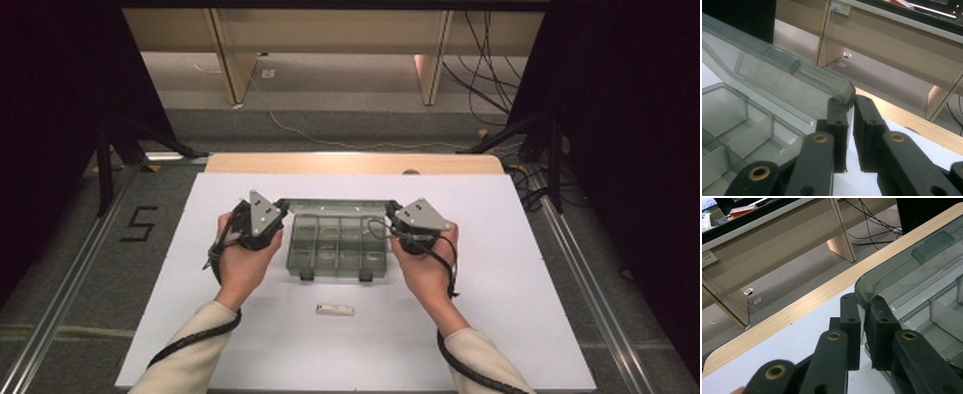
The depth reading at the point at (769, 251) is 1.5 metres.
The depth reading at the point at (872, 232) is 2.2 metres.
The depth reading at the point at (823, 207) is 1.5 metres.
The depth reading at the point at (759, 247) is 1.4 metres.
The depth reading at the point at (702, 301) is 1.4 metres.
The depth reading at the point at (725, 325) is 1.8 metres.
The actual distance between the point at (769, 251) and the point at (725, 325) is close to 0.9 metres.
